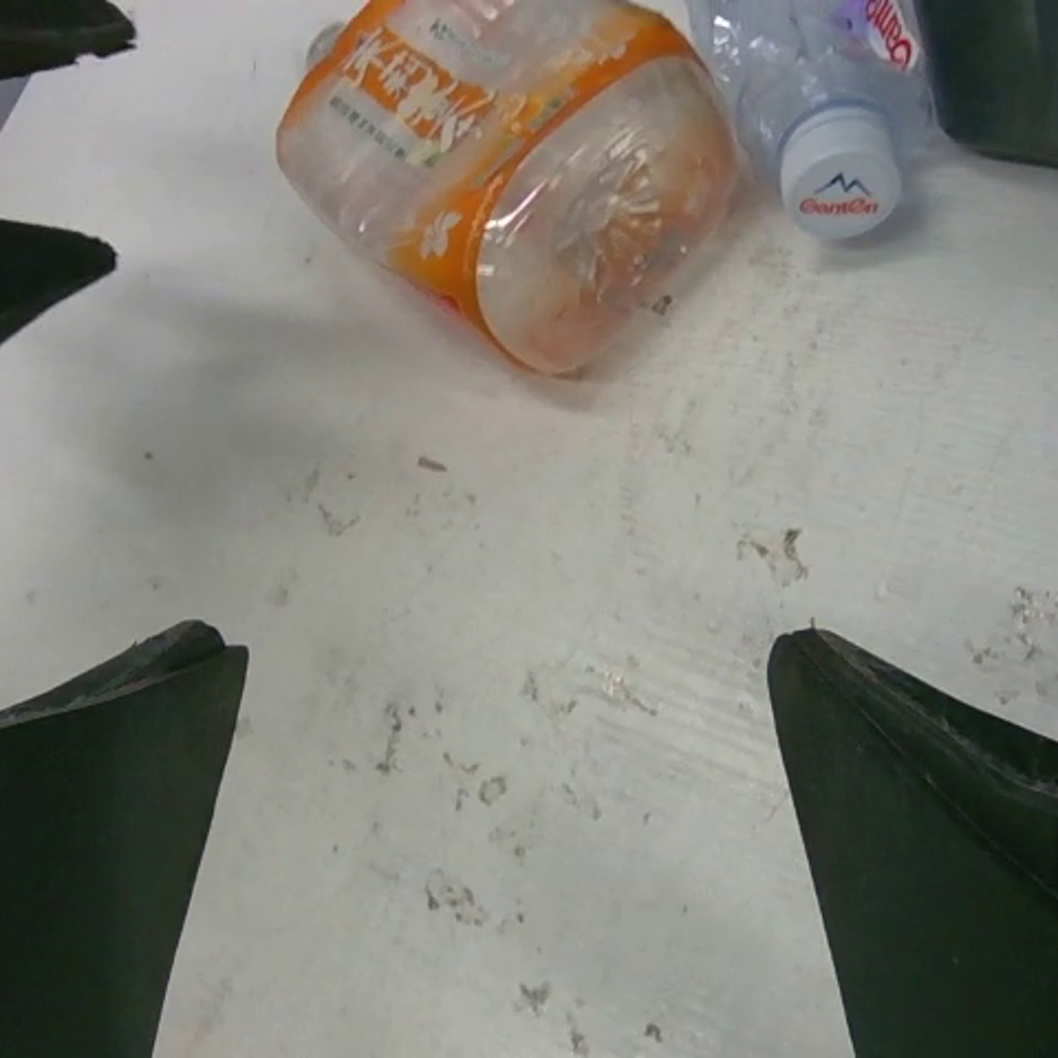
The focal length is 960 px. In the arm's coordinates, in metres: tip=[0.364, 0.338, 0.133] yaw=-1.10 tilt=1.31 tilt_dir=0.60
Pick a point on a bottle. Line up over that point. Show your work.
Bottle: at (505, 144)
Where the gripper would land: (717, 764)
Gap right in the picture ≈ -0.028 m
Gap up in the picture ≈ 0.165 m
Picture right, in the arm's axes = (cos(yaw), sin(yaw)) = (cos(-1.10), sin(-1.10)) = (0.454, -0.891)
Picture up, in the arm's axes = (-sin(yaw), cos(yaw)) = (0.891, 0.454)
Move = gap right × picture right + gap up × picture up = -0.028 × (0.454, -0.891) + 0.165 × (0.891, 0.454) = (0.134, 0.100) m
Target = tip + move = (0.364, 0.338) + (0.134, 0.100) = (0.498, 0.438) m
Length of the move = √(0.134² + 0.100²) = 0.167 m
Lined up before the move (within 0.02 m)? 0.167 ≥ 0.02, so no
